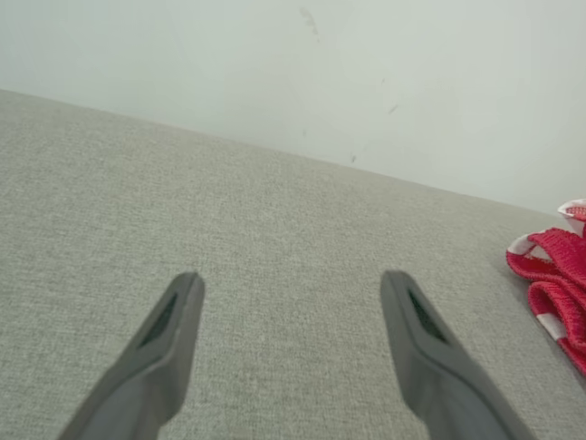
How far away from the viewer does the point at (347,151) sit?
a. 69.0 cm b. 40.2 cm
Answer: a
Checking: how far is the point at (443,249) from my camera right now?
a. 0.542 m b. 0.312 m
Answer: b
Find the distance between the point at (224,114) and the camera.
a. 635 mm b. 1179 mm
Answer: a
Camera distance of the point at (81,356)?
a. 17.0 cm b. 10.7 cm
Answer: a
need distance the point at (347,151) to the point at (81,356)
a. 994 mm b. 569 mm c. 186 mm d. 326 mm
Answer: b
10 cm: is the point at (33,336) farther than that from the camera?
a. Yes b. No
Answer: a
